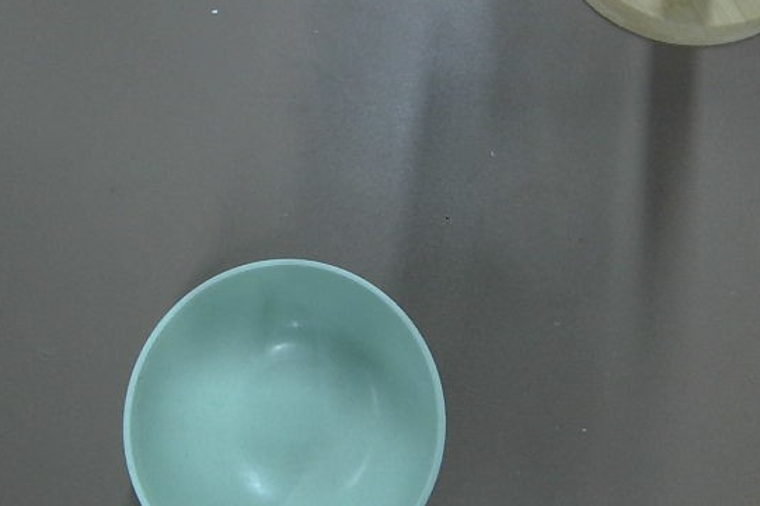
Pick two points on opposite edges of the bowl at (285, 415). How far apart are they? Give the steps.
Actual span ≈ 13.3 cm
Edge pixels: (124, 425), (443, 425)
Span in the image = 443 − 124 = 319 px
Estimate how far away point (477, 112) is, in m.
0.36
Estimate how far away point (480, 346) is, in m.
0.33
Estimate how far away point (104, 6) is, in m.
0.39
